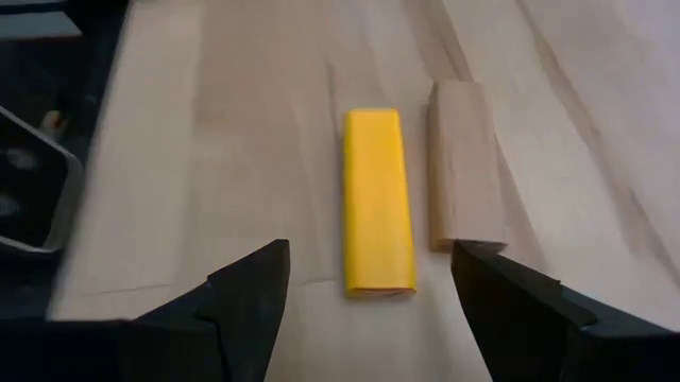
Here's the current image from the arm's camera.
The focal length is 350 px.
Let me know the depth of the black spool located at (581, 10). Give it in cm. No black spool in view, so I can't say.
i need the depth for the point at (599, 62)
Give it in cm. I'd say 17.5cm.
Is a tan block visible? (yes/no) Yes
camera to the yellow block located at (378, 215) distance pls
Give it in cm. That's 12.4cm.
